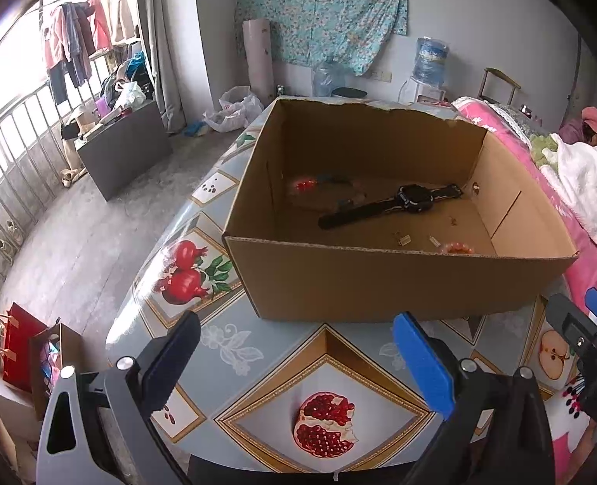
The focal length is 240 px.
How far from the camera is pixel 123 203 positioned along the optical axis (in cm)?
103.7

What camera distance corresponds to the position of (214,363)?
176mm

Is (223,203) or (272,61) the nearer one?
(223,203)

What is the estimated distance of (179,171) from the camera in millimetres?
1167

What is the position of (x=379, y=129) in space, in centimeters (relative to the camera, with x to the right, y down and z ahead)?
(10.2, -14.2, 26.4)

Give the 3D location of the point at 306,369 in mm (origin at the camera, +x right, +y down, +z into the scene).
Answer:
(7, 102, 173)

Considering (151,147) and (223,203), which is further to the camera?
(151,147)

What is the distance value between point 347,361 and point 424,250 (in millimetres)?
149

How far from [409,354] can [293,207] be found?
22.5cm

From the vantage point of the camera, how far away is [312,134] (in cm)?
28.1

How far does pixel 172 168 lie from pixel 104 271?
0.699 m

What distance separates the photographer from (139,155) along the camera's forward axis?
1.094m

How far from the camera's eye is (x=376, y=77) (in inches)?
60.67

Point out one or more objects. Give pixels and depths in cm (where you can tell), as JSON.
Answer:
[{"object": "black wristwatch", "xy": [395, 203], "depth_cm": 27.6}, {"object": "orange-pink bead bracelet", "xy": [455, 248]}, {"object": "multicoloured bead bracelet", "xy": [306, 184]}, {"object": "open cardboard box", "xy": [391, 283], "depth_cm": 13.9}, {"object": "fruit-patterned cloth", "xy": [325, 376], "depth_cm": 16.8}, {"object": "pink floral blanket", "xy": [519, 143]}]

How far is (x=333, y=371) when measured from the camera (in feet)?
0.560

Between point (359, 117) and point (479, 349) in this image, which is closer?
point (479, 349)

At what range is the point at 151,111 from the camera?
1012 mm

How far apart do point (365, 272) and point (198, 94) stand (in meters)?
1.752
